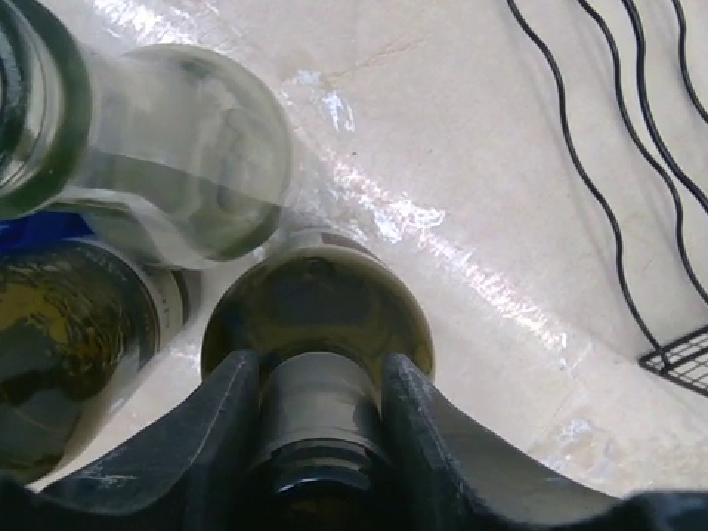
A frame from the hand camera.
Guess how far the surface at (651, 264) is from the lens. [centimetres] 39.3
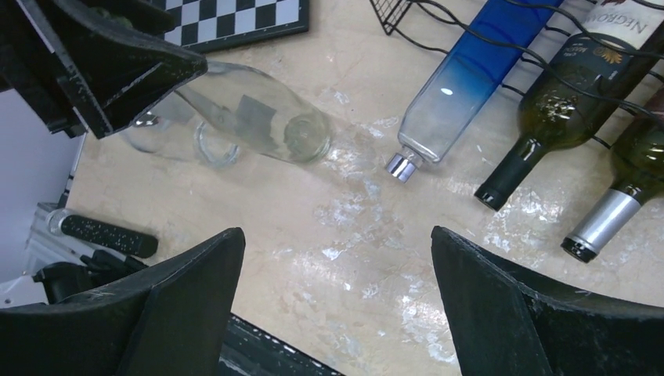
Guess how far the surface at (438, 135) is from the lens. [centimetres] 33.7
